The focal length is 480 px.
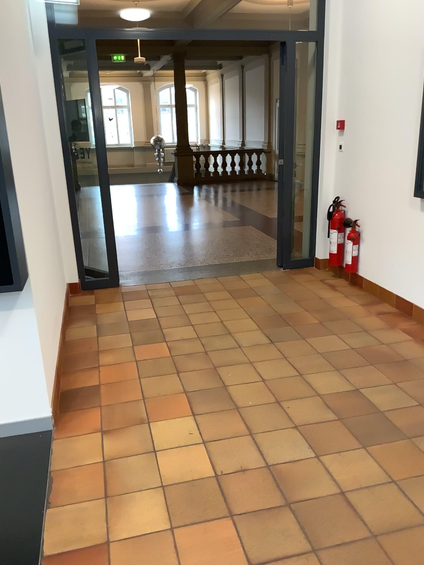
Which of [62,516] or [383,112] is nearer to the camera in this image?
[62,516]

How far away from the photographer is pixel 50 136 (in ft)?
13.5

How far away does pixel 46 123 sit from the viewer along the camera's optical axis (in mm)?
4083

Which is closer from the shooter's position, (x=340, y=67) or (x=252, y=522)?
(x=252, y=522)

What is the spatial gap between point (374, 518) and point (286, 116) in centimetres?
387

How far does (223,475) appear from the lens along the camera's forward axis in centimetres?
220

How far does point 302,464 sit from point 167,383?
3.40ft

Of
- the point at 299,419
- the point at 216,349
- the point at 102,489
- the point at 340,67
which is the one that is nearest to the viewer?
the point at 102,489

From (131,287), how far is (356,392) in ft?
8.38

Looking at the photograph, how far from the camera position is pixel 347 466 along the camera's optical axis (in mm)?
2239

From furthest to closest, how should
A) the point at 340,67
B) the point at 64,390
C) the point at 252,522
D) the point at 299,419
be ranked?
the point at 340,67 > the point at 64,390 > the point at 299,419 > the point at 252,522

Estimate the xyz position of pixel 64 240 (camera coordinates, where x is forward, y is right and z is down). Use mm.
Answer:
(4123, -1277, -367)

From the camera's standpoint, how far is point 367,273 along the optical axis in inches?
177

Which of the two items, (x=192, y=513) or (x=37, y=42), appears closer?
(x=192, y=513)

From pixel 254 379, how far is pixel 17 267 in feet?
5.28

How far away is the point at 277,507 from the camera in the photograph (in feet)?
6.61

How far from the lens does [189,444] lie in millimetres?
2417

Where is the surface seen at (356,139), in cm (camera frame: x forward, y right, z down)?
(446, 135, -135)

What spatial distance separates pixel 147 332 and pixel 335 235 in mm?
2209

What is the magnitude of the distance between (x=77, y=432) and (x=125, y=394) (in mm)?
407

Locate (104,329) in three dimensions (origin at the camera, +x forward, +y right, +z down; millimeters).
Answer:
(3791, -851, 375)

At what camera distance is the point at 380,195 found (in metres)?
4.14

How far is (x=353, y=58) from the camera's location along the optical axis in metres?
4.35
